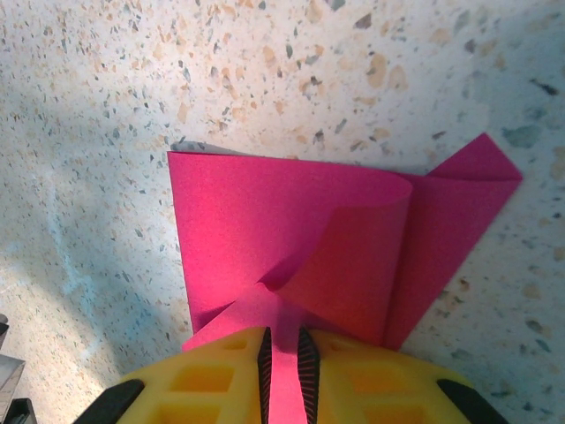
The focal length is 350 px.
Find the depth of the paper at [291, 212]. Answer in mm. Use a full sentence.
In this image, the depth of the paper at [291, 212] is roughly 80 mm.

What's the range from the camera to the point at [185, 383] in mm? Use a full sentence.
Seen from the camera, the point at [185, 383] lies at a depth of 69 mm.

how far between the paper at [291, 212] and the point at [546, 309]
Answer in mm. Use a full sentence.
Measured in 3D, the distance from the paper at [291, 212] to the point at [546, 309] is 51 mm.

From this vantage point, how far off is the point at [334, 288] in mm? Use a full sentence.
The point at [334, 288] sits 79 mm from the camera.

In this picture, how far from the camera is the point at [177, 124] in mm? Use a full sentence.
Seen from the camera, the point at [177, 124] lies at a depth of 96 mm.

